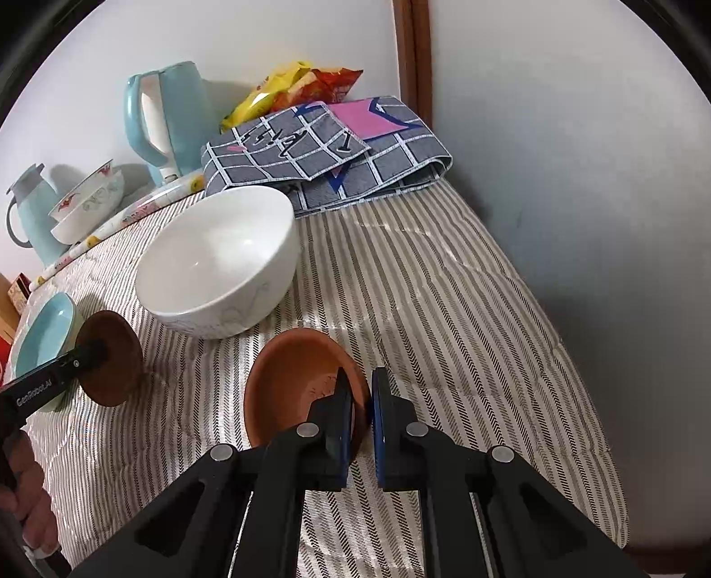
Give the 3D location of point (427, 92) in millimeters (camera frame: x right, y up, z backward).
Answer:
(137, 386, -429)

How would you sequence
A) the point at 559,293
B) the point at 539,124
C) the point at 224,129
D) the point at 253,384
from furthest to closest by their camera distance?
1. the point at 224,129
2. the point at 559,293
3. the point at 539,124
4. the point at 253,384

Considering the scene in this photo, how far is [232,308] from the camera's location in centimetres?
13.5

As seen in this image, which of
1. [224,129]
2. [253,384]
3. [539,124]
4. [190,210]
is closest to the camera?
[253,384]

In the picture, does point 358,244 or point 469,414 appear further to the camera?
point 358,244

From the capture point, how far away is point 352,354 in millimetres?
165

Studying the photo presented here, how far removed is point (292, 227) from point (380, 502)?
0.158m

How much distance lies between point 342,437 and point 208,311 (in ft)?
0.307

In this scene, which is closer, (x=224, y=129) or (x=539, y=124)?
(x=539, y=124)

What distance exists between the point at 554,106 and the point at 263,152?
328mm

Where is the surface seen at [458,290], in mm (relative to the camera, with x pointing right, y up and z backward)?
(73, 0, -188)

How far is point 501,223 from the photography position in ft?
1.220

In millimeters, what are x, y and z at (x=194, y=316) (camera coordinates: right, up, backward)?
(-83, -13, -125)

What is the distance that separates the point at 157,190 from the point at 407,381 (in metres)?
0.414

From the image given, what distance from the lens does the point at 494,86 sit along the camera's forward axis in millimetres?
265

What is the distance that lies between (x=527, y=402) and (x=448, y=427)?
54mm

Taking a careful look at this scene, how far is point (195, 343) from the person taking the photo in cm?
18.0

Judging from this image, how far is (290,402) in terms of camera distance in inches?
4.98

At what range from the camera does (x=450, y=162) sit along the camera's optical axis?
9.55 inches

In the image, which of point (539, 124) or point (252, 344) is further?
point (539, 124)

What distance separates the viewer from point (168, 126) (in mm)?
283

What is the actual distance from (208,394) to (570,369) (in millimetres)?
244

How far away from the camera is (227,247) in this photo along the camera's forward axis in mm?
204
